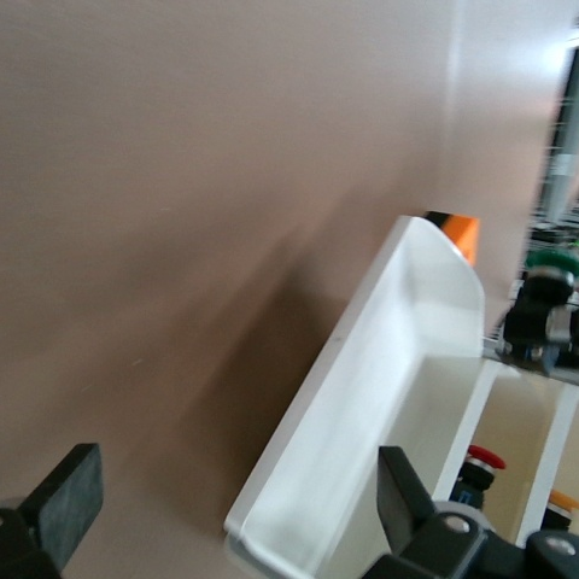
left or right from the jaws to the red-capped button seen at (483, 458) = right
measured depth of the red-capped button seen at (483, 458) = 0.44 m
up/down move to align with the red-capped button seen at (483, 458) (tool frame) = 0.12 m down
